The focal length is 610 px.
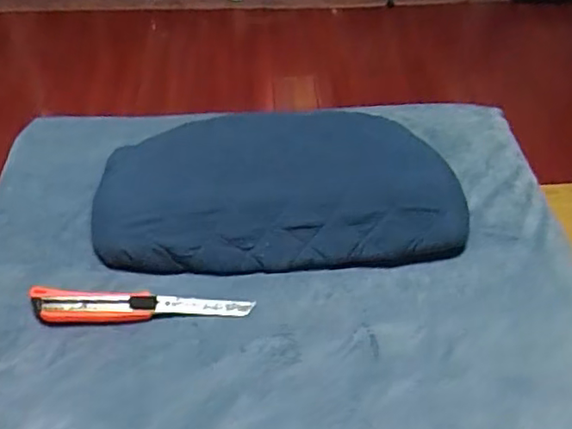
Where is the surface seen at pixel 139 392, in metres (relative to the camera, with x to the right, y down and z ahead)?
(-0.135, 0.164, 0.572)

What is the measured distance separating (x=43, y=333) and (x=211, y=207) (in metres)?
0.211

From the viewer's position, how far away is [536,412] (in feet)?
1.800

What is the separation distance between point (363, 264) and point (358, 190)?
85mm

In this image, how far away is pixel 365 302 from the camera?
2.108ft

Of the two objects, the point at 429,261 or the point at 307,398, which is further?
the point at 429,261

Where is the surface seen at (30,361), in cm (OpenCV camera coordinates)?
(-24.1, 13.8, 58.9)

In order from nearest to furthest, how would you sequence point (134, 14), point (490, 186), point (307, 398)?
1. point (307, 398)
2. point (490, 186)
3. point (134, 14)

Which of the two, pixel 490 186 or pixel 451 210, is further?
pixel 490 186

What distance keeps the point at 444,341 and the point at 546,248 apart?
181 mm

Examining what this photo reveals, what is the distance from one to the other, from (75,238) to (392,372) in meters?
0.381

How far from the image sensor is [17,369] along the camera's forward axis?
583mm

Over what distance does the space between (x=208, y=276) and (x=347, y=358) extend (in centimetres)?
17.4

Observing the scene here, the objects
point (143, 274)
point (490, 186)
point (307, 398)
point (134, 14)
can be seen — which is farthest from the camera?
point (134, 14)

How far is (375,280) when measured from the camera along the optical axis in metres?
0.657

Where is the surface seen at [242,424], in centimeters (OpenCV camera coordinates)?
(-3.9, 18.9, 55.7)

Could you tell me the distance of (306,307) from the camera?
637 millimetres

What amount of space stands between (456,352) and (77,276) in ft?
1.322

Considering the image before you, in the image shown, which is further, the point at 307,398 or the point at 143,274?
the point at 143,274

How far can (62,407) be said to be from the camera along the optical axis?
554mm

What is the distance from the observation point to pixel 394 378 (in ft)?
1.907

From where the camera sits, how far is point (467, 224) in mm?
696

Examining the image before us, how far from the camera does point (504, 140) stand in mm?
831
